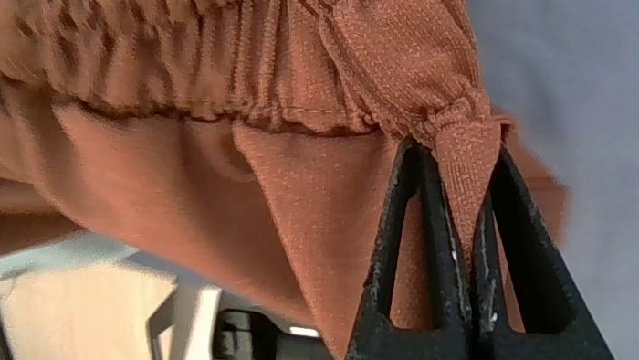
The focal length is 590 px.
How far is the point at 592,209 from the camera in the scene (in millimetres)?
375

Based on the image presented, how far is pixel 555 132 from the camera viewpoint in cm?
37.0

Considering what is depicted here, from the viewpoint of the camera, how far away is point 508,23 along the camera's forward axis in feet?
1.174

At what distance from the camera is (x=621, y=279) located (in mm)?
381

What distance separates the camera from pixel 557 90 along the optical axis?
0.361m

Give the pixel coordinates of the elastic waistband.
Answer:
(180, 14)
